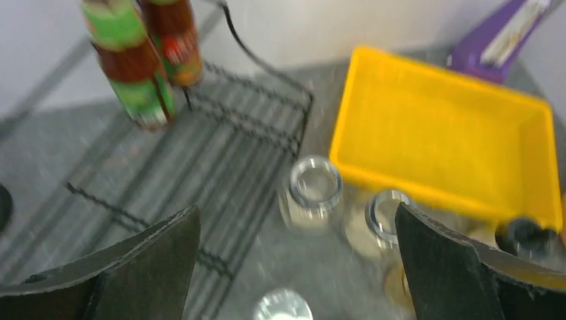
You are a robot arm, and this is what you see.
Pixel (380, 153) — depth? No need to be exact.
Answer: It's roughly 57cm from the lens.
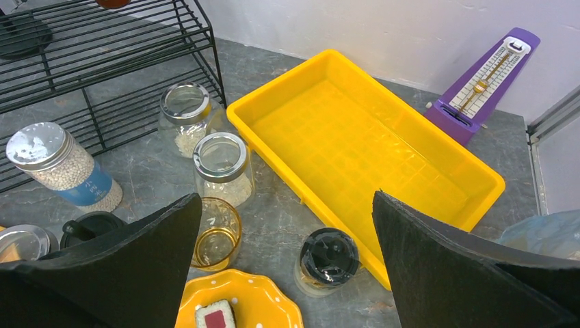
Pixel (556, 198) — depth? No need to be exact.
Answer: It's roughly 51cm from the lens.
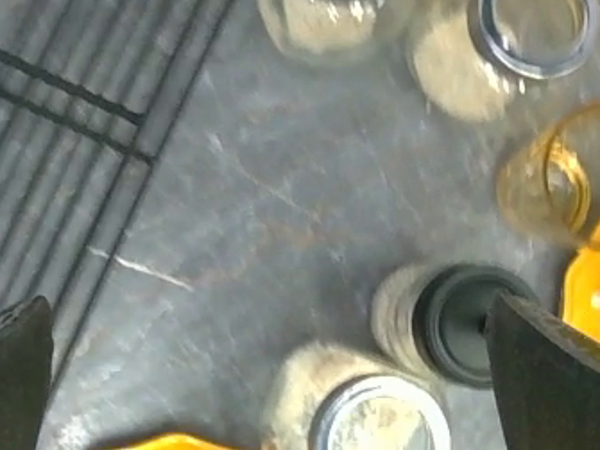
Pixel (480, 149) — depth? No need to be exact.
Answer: It's roughly 50cm from the lens.
